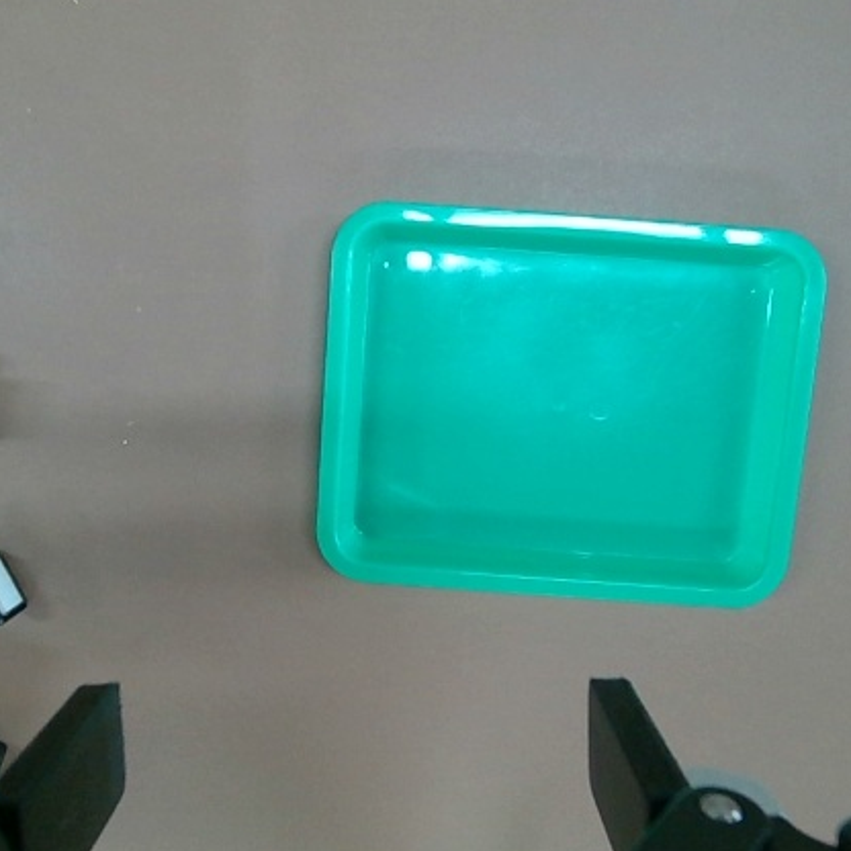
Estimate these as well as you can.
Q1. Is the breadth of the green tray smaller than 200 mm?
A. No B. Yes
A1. A

